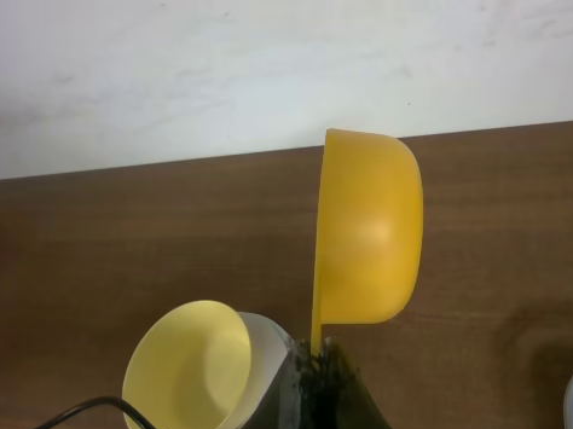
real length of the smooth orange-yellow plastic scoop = 2.1 inches
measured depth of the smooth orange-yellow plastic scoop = 3.9 inches
